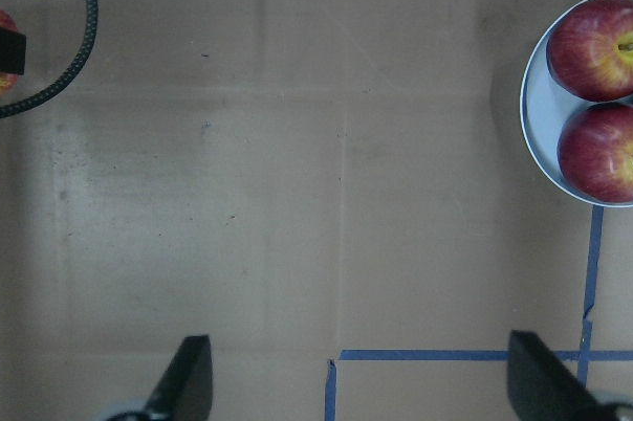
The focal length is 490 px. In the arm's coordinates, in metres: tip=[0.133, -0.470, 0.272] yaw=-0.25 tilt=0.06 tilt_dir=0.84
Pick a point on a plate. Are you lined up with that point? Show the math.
Plate: pixel (547, 106)
Spot straight below the gripper: (329, 220)
Gap right in the picture ≈ 0.189 m
Gap up in the picture ≈ 0.096 m
Picture right, in the arm's axes = (cos(yaw), sin(yaw)) = (cos(-0.25), sin(-0.25)) = (0.969, -0.247)
Picture up, in the arm's axes = (-sin(yaw), cos(yaw)) = (0.247, 0.969)
Move = gap right * picture right + gap up * picture up = 0.189 * (0.969, -0.247) + 0.096 * (0.247, 0.969) = (0.207, 0.046) m
New position = tip + move = (0.133, -0.470) + (0.207, 0.046) = (0.340, -0.424) m
Distance to move = sqrt(0.207^2 + 0.046^2) = 0.212 m
Lined up (within 0.02 m)? 0.212 >= 0.02, so no
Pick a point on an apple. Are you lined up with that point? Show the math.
Apple: pixel (602, 44)
Spot straight below the gripper: (329, 220)
Gap right in the picture ≈ 0.199 m
Gap up in the picture ≈ 0.135 m
Picture right, in the arm's axes = (cos(yaw), sin(yaw)) = (cos(-0.25), sin(-0.25)) = (0.969, -0.247)
Picture up, in the arm's axes = (-sin(yaw), cos(yaw)) = (0.247, 0.969)
Move = gap right * picture right + gap up * picture up = 0.199 * (0.969, -0.247) + 0.135 * (0.247, 0.969) = (0.226, 0.082) m
New position = tip + move = (0.133, -0.470) + (0.226, 0.082) = (0.359, -0.388) m
Distance to move = sqrt(0.226^2 + 0.082^2) = 0.240 m
Lined up (within 0.02 m)? 0.240 >= 0.02, so no
